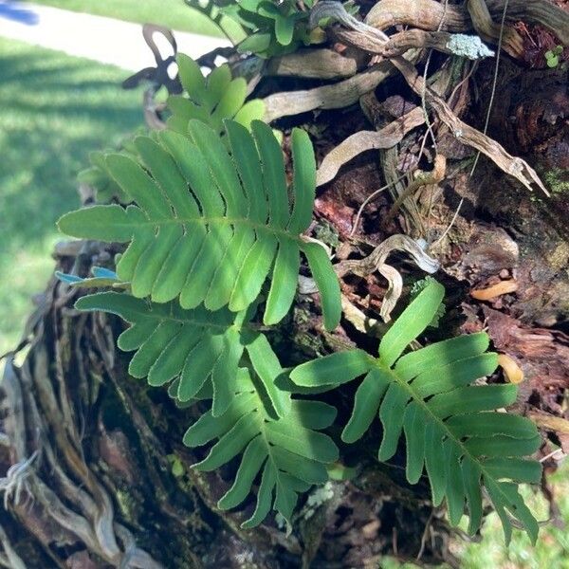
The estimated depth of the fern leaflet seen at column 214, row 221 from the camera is 0.33 meters.
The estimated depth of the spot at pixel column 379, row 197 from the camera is 0.37 meters.
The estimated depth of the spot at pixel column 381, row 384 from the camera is 0.34 meters.
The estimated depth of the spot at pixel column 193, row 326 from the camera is 0.34 meters.
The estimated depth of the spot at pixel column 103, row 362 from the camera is 0.41 meters.
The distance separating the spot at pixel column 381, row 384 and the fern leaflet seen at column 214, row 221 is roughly 0.07 meters.
